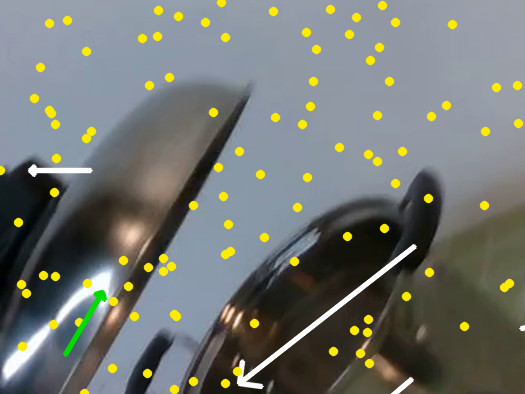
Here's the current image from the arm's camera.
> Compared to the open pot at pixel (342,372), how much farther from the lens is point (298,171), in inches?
About 11.2 inches.
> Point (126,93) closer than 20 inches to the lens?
No.
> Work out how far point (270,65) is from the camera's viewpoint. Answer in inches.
About 29.6 inches.
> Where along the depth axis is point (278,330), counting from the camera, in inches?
About 29.0 inches.
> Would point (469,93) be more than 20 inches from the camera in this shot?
Yes.
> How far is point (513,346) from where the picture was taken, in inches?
About 24.2 inches.
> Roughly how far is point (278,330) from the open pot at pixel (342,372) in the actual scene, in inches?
About 7.7 inches.
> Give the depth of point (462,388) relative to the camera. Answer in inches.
About 22.5 inches.
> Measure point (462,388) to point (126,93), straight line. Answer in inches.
About 15.6 inches.
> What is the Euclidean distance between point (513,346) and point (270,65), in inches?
About 11.1 inches.
